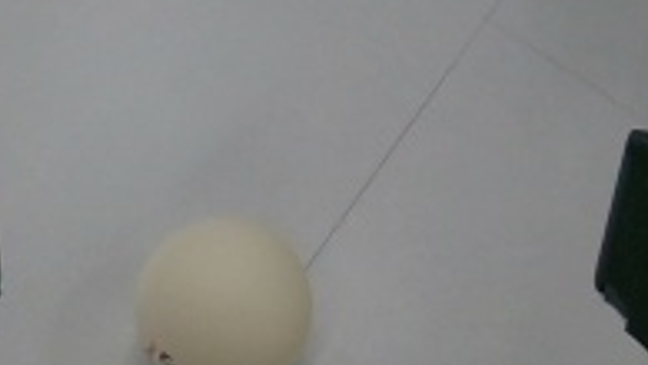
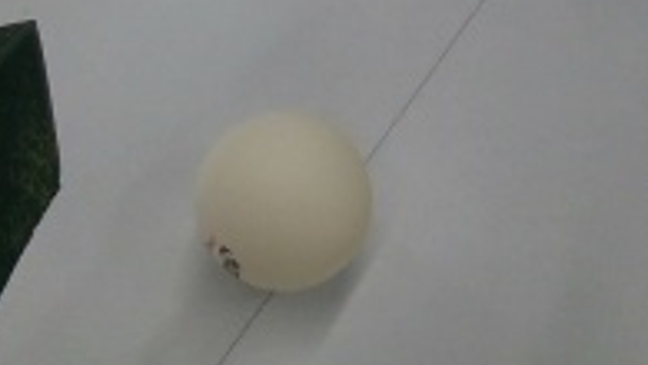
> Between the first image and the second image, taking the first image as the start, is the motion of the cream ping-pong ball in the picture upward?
yes
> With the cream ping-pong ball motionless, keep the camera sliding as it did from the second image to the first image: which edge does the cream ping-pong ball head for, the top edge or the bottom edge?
the bottom edge
